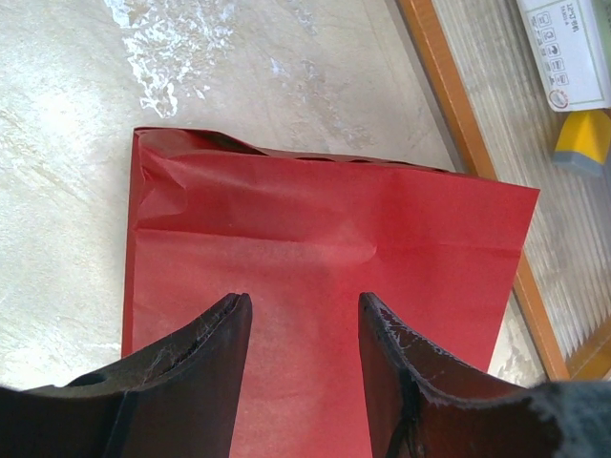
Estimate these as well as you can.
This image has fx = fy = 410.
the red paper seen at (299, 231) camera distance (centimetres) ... 22
